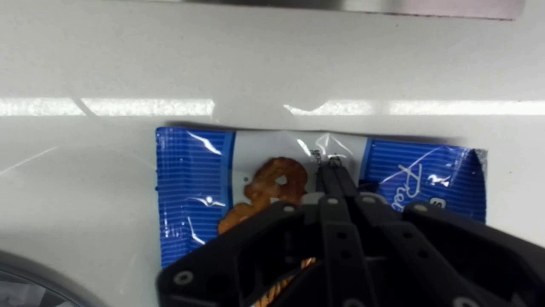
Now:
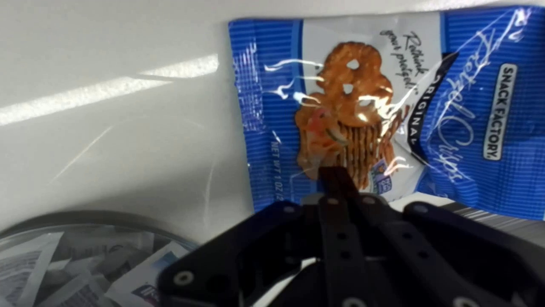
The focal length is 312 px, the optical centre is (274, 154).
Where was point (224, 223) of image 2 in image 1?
[141, 289]
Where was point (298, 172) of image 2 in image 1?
hidden
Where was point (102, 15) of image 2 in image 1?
[57, 31]
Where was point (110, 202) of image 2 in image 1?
[4, 239]
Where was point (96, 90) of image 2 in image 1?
[25, 108]
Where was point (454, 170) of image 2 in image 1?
hidden
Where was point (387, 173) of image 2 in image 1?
hidden
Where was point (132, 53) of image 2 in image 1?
[80, 78]
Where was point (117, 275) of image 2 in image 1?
out of view
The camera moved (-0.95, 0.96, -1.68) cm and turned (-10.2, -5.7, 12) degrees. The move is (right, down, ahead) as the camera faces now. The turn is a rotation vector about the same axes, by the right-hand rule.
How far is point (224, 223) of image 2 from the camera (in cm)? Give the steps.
Same point in image 1: (141, 289)
Lens distortion: small
With the camera's turn undone = (141, 289) rotated by (10.2, 5.7, -12) degrees = (205, 243)
Disparity in y = 243 − 223 = 20 px
Pixels from centre = 243 − 154 = 89 px
Depth = (focal length × move down − pixels from centre × move ahead) ÷ disparity = (312 × 0.96 − 89 × (-1.68)) ÷ 20 = (299.52 − (-149.52)) ÷ 20 = 449.04 ÷ 20 = 22.5 cm
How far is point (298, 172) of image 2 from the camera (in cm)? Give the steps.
Same point in image 1: hidden, so can't triangulate
Depth by eye ≈ 19.2 cm
